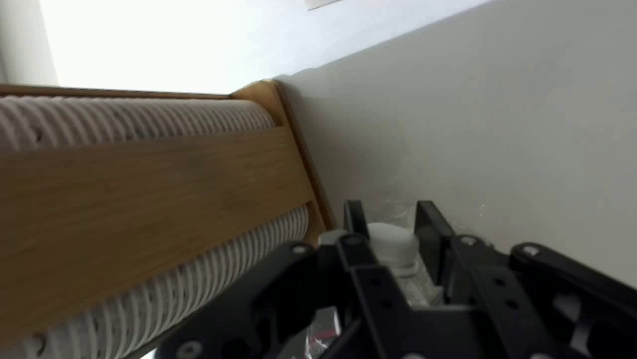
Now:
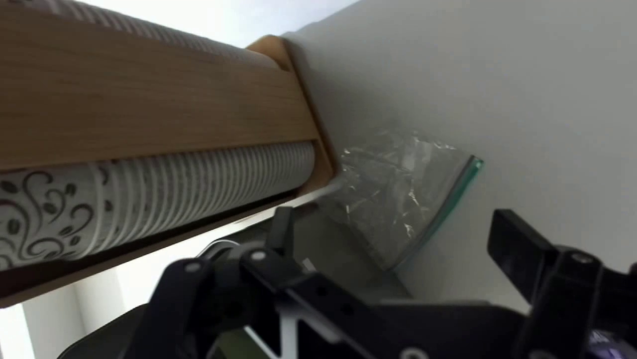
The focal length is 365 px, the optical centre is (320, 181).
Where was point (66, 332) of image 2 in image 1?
hidden
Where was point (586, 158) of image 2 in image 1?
[611, 258]
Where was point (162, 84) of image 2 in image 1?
[123, 197]
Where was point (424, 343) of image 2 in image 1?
on the gripper
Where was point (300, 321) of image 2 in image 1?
on the gripper
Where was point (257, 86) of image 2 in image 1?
[243, 158]
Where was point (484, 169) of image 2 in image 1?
hidden
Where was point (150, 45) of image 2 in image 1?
[108, 149]
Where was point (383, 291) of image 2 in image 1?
out of view
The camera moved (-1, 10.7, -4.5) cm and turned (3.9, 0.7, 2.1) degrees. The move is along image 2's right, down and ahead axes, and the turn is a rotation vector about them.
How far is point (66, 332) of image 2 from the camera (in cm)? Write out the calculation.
Match in image 1: hidden, so can't triangulate
Estimated depth ≈ 85.0 cm
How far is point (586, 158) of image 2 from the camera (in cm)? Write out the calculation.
Match in image 1: (611, 258)
Lens distortion: small
With the camera's turn undone = (611, 258) rotated by (-3.9, -0.7, -2.1) degrees = (611, 273)
Disparity in y = 273 - 158 = 115 px
Pixels from centre = 273 - 181 = 92 px
Depth = (focal length * move down - pixels from centre * move ahead) / disparity = (365 * 10.7 - 92 * (-4.5)) / 115 = (3905.5 - (-414)) / 115 = 4319.5 / 115 = 37.6 cm
